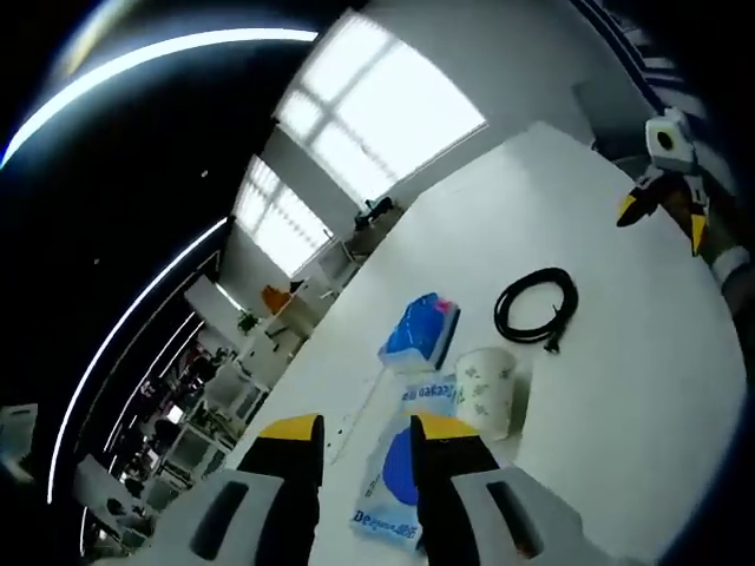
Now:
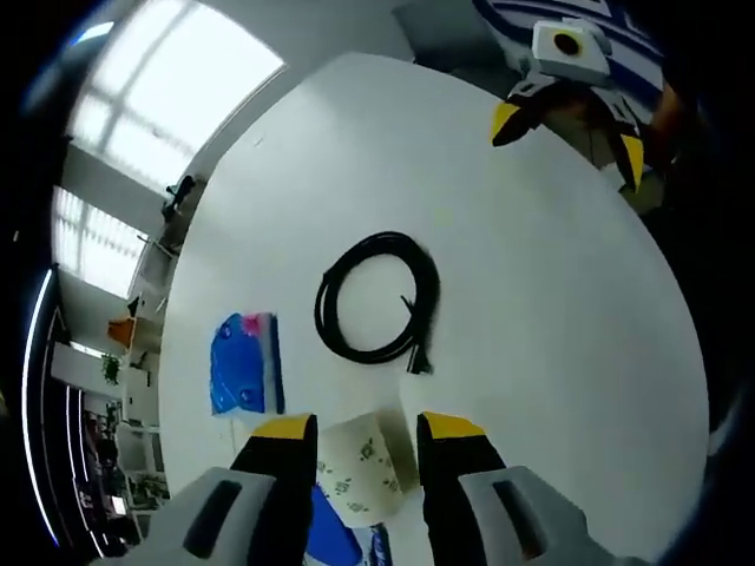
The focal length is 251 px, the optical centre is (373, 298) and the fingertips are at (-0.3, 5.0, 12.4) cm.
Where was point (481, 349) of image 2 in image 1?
[592, 344]
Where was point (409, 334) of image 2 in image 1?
[550, 328]
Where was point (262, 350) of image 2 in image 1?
[444, 322]
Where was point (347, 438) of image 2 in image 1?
[496, 360]
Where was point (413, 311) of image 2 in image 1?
[557, 314]
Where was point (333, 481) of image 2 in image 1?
[474, 384]
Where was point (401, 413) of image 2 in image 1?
[531, 374]
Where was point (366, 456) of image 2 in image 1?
[503, 376]
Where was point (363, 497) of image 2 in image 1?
[490, 402]
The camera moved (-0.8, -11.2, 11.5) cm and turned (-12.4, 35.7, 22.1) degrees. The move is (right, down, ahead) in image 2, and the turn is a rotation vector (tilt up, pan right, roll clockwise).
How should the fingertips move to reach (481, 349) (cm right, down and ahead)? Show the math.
Same point in image 1: (592, 344)
Lens distortion: too large to triangulate
Depth ≈ 18.4 cm
Right of the camera ≈ 8.7 cm
Down from the camera ≈ 4.1 cm
Offset = (right, down, depth) - fingertips = (8.7, 4.1, 18.4) - (-0.3, 5.0, 12.4) = (9.0, -0.9, 6.0) cm
Between the fingers? no
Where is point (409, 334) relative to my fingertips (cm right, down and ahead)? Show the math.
Same point in image 1: (550, 328)
Lens distortion: too large to triangulate
Depth ≈ 20.9 cm
Right of the camera = (x - centre x) * depth / focal length = (409 - 373) * 20.9 / 251 = 3.0 cm
Down from the camera = (y - centre y) * depth / focal length = (334 - 298) * 20.9 / 251 = 3.0 cm
Offset = (right, down, depth) - fingertips = (3.0, 3.0, 20.9) - (-0.3, 5.0, 12.4) = (3.3, -2.0, 8.5) cm
Between the fingers? no
